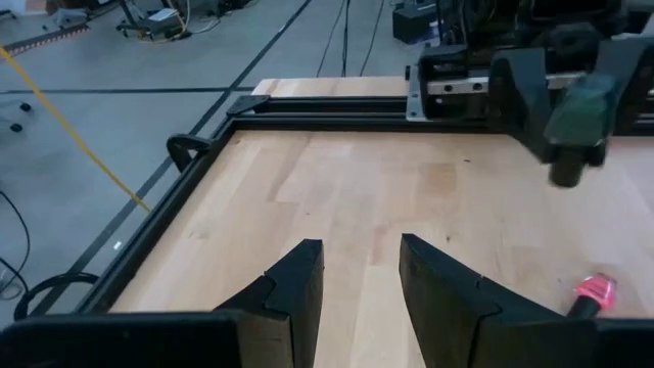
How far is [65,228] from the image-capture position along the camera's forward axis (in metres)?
1.674

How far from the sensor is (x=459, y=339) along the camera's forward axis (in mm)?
67

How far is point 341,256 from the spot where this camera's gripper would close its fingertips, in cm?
24.4

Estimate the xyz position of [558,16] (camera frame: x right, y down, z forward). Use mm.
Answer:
(150, -112, 215)

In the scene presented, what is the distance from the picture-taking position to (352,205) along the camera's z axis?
0.396 meters

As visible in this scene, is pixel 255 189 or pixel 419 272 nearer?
pixel 419 272

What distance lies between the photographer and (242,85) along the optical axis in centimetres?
259.3

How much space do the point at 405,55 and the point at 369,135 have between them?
92.99 inches

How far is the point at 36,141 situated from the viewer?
238.4cm

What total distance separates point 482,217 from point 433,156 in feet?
0.370

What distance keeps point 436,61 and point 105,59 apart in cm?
420.8

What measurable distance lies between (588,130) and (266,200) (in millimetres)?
339

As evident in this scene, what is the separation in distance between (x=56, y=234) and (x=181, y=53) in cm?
226.4

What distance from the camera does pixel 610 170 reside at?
382mm

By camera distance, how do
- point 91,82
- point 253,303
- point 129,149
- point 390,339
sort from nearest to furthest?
point 253,303, point 390,339, point 129,149, point 91,82

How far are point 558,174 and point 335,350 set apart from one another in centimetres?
21.4

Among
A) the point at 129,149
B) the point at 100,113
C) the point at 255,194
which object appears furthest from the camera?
the point at 100,113

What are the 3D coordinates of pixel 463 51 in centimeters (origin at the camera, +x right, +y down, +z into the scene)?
(9.5, -9.6, 23.3)

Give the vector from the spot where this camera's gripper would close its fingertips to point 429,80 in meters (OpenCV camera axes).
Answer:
(0.064, -0.099, 0.137)

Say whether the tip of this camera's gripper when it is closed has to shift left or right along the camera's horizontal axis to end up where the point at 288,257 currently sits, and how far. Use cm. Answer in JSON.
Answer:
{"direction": "left", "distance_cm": 2.1}

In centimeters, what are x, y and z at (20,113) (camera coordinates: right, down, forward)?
(-259.3, -61.7, 274.8)

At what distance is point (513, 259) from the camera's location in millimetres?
319

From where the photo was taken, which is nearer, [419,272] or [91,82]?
[419,272]

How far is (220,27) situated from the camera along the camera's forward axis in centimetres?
371.5

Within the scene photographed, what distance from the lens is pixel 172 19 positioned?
3641 mm

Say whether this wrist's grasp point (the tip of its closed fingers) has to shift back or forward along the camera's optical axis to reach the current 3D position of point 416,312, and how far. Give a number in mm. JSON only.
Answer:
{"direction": "back", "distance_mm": 20}
